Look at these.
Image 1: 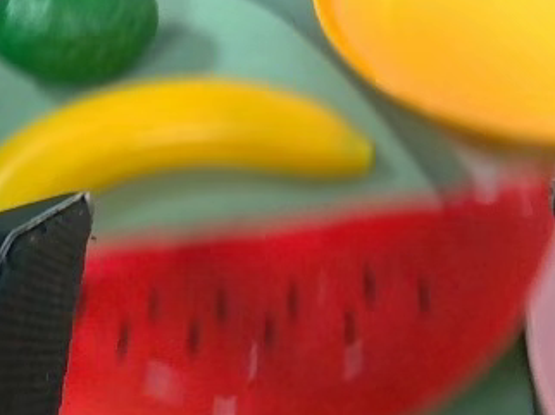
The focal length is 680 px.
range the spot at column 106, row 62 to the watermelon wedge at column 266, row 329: 15.4 centimetres
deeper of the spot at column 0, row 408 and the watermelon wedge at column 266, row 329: The watermelon wedge at column 266, row 329
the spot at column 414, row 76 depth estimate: 28.8 centimetres
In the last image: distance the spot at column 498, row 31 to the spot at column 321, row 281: 18.7 centimetres
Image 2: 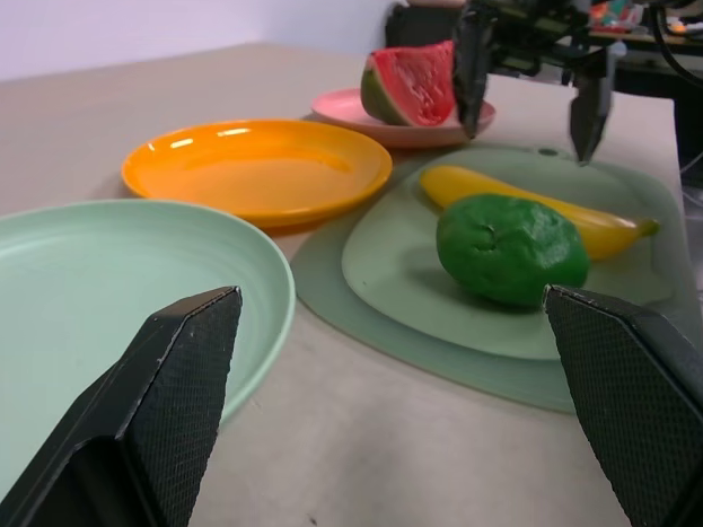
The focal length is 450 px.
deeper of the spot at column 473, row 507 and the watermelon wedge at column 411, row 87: The watermelon wedge at column 411, row 87
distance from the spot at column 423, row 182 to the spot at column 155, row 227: 17.8 centimetres
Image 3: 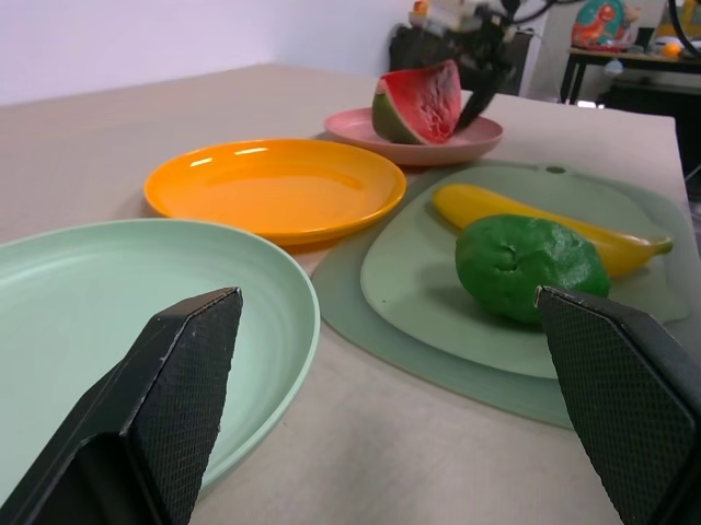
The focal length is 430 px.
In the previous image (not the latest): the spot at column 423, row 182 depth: 31.5 centimetres
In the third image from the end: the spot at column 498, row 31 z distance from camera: 30.5 centimetres
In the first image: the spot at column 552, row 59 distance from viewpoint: 29.2 centimetres
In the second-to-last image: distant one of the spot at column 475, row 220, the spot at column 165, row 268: The spot at column 165, row 268
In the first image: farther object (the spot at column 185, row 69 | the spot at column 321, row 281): The spot at column 185, row 69
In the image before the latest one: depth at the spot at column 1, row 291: 21.0 centimetres
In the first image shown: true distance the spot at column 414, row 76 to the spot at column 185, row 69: 10.0 centimetres
